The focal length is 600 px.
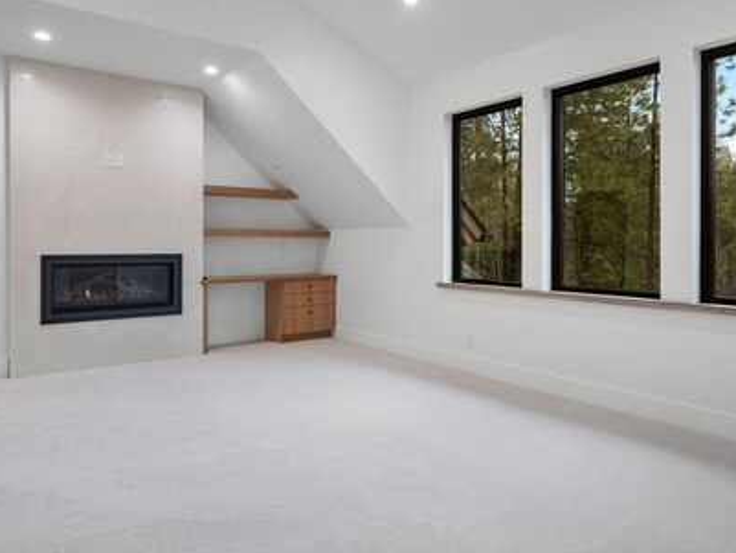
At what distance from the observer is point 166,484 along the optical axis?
2903mm

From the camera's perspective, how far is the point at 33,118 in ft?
16.3

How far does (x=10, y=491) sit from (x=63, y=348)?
2.71 metres

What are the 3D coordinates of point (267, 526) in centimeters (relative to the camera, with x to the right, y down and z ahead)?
(-42, 102, 251)

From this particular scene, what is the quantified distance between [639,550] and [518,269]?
3.02 m

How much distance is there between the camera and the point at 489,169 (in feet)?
17.9

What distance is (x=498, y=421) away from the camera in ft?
13.2

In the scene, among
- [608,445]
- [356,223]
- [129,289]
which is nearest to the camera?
[608,445]

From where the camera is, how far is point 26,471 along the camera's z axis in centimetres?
299

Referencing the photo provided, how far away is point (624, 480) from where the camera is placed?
3.13m

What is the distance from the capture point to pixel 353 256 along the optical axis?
6927 millimetres

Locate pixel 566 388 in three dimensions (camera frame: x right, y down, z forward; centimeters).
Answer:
(148, 83, 469)

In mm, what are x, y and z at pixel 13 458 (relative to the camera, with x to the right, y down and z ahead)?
(-1911, 976, 3164)

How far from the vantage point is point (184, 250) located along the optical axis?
5914 mm

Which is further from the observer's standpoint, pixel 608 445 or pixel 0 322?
pixel 0 322

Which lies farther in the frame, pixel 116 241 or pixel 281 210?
pixel 281 210

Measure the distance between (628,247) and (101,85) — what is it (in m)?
4.70

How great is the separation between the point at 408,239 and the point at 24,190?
358 cm

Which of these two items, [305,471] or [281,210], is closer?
[305,471]

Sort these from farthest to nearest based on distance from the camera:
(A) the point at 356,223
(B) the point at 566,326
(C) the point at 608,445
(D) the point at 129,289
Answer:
(A) the point at 356,223
(D) the point at 129,289
(B) the point at 566,326
(C) the point at 608,445

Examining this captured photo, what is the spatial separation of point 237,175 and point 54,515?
4.83m

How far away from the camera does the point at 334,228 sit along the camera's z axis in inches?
284

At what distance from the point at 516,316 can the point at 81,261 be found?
12.7ft
